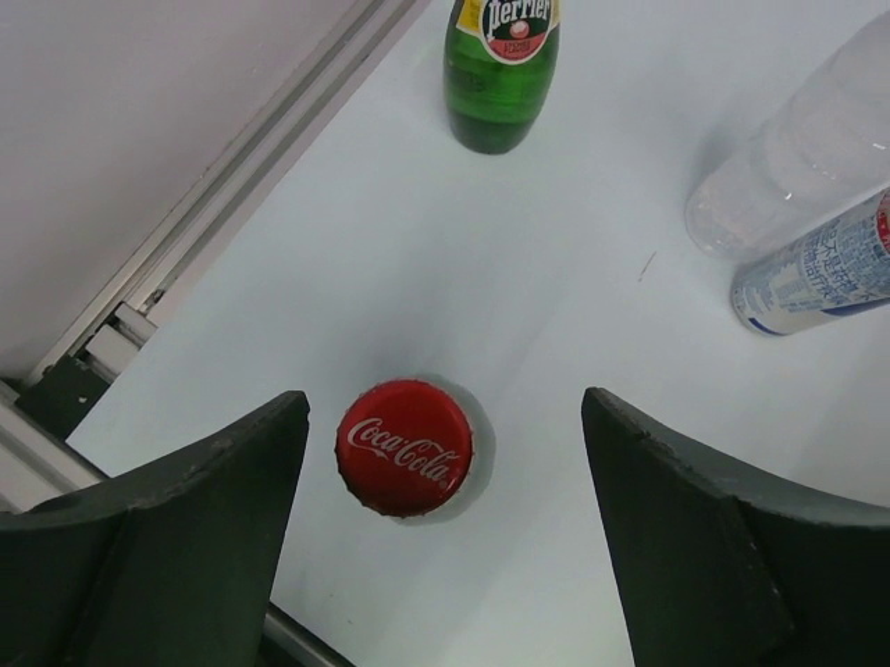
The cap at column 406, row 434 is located 1.8 centimeters from the end effector's fingertips.
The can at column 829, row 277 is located 24.3 centimeters from the end effector's fingertips.
